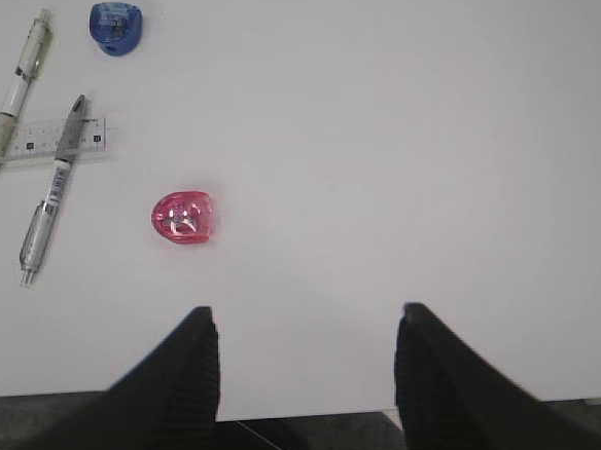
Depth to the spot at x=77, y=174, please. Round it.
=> About 39 cm.
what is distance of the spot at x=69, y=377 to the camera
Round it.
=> About 36 cm.
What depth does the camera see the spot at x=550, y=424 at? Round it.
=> About 7 cm.
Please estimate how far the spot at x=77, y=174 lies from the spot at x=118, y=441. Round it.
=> About 36 cm.
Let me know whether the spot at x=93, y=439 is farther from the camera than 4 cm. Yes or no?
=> Yes.
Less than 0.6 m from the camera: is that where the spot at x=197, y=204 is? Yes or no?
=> Yes.
